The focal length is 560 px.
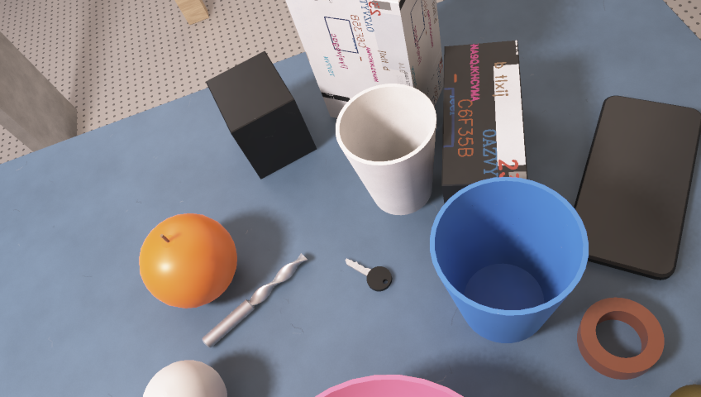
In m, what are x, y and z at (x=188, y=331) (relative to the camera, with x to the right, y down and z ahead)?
(-0.135, 0.110, 0.462)

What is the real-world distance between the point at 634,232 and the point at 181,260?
340mm

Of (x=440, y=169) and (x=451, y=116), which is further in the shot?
(x=440, y=169)

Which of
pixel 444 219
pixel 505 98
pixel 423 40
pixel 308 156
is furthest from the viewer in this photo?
pixel 308 156

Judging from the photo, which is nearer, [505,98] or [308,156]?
[505,98]

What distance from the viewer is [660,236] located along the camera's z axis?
1.345 ft

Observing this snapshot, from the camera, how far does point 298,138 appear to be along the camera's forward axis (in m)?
0.51

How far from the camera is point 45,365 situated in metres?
0.47

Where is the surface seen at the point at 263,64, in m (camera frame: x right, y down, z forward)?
(-0.078, -0.119, 0.496)

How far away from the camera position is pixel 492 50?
440 mm

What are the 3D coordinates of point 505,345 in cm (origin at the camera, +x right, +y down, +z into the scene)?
(11.2, 10.6, 40.2)

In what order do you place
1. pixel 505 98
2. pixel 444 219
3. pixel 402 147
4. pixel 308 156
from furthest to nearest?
pixel 308 156 → pixel 402 147 → pixel 505 98 → pixel 444 219

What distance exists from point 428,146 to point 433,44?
0.402ft

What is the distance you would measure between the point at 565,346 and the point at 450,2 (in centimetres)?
37.3

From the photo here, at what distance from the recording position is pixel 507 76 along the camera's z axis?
0.42 m

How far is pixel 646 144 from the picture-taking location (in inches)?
17.72

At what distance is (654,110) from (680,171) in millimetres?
62

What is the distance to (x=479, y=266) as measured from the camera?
0.43 meters

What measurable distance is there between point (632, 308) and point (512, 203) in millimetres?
111

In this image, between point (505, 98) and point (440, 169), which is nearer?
point (505, 98)

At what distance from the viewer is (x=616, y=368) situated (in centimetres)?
36.2

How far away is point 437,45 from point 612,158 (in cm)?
17.3

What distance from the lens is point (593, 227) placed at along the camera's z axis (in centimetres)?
42.4
